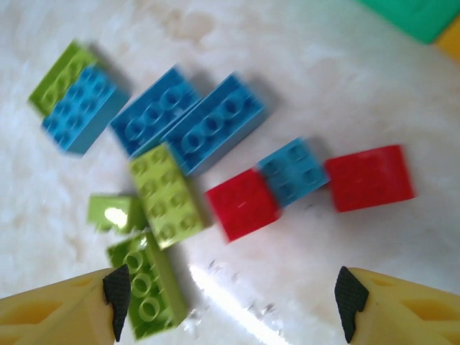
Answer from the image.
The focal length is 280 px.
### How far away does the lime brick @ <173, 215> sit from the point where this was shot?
approx. 7.3 inches

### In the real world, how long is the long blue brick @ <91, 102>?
approx. 2.4 inches

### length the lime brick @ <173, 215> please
approx. 2.5 inches

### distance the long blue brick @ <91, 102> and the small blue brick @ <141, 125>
approx. 1.7 inches

